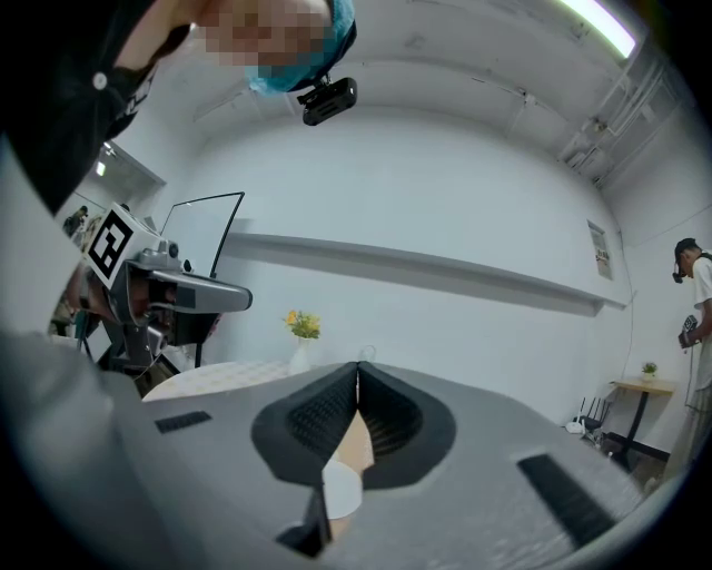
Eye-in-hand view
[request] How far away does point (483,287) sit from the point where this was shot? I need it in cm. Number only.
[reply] 91.8
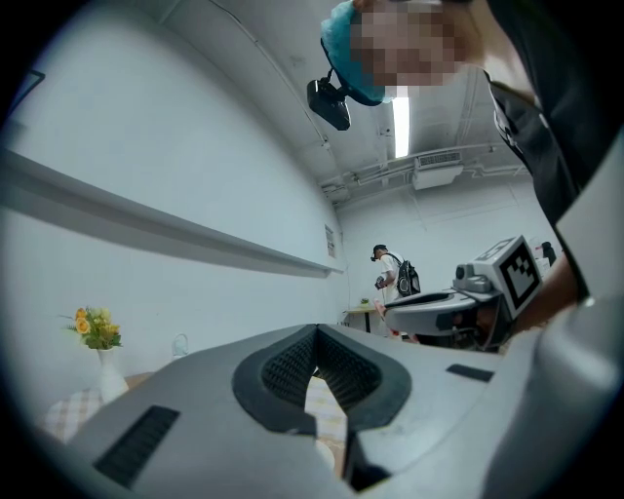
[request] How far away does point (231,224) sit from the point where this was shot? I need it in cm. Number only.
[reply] 82.7
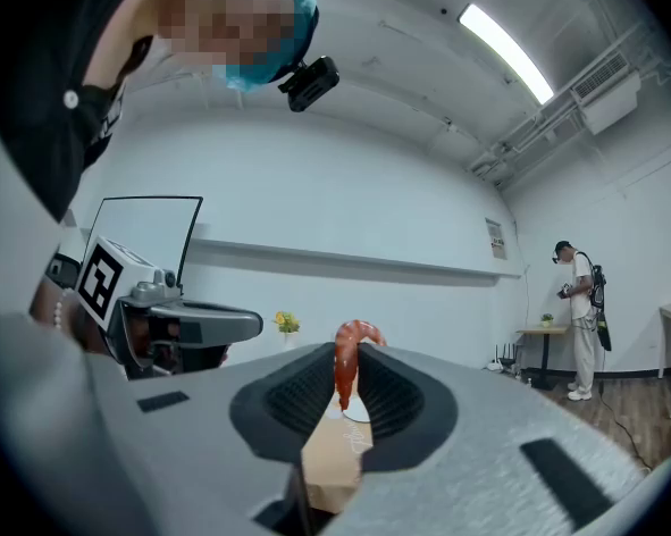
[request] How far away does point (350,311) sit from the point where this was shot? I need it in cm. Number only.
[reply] 130.5
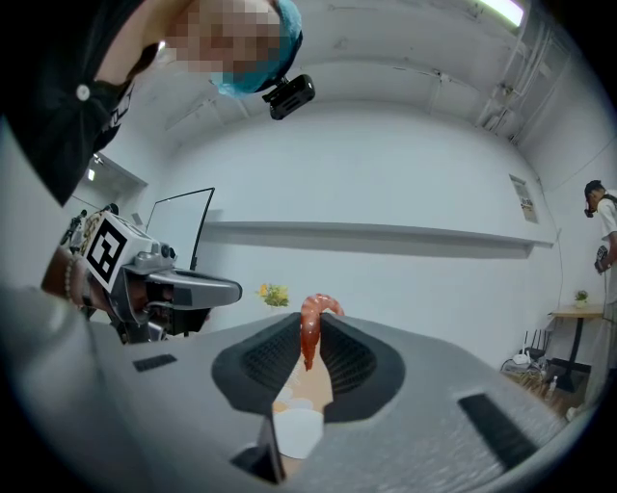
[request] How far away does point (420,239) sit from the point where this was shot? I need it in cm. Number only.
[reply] 90.4
